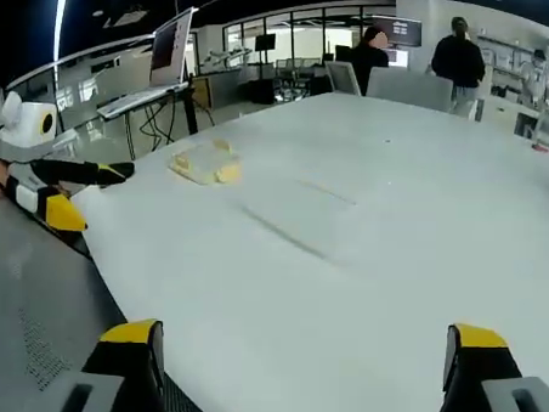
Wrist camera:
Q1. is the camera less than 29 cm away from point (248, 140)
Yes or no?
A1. no

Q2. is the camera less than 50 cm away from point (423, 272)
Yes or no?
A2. yes

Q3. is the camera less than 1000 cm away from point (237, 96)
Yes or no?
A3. yes

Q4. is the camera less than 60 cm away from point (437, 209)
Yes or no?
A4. yes

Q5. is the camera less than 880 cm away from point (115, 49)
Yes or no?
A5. yes

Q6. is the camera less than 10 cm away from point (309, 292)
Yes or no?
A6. no

